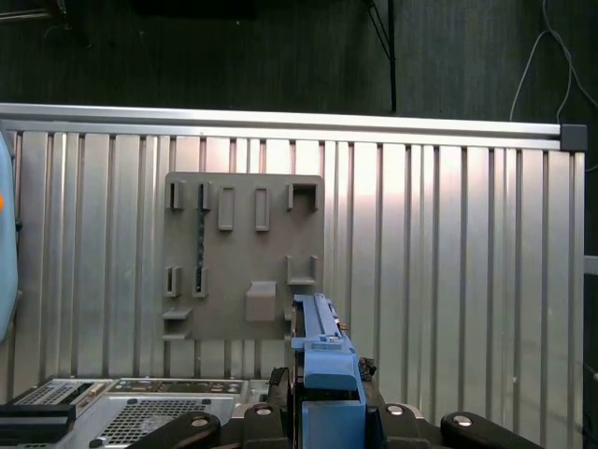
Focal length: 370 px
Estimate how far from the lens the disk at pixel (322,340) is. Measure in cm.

15.1 cm.

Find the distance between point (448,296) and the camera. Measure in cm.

50.4 cm.

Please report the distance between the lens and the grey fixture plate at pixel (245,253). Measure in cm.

47.8 cm.

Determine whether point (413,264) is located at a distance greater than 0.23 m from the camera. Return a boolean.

True

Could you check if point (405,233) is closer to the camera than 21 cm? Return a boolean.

False

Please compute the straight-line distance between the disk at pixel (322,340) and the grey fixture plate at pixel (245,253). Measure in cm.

33.7 cm.

